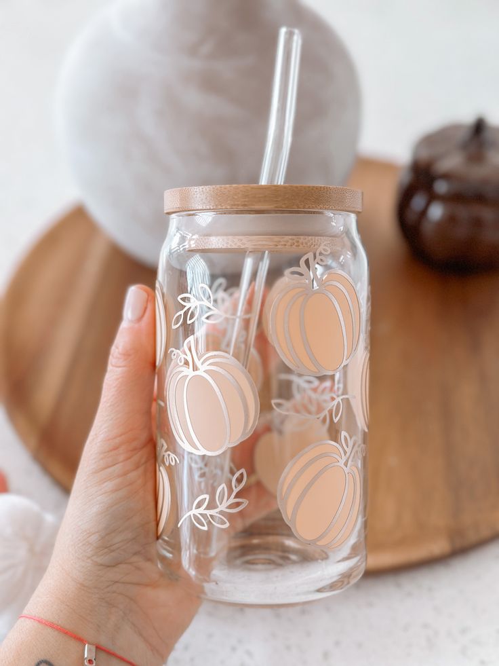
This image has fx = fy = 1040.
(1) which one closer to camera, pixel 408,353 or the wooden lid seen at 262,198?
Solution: wooden lid seen at 262,198
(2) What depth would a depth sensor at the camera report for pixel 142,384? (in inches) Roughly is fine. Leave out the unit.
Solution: 16
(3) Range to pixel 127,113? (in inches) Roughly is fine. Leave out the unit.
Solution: 19
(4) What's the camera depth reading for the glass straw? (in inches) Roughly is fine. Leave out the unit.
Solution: 15
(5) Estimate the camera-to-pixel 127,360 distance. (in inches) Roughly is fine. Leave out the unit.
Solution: 16
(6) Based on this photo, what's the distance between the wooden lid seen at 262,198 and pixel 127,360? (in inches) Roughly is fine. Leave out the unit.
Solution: 4
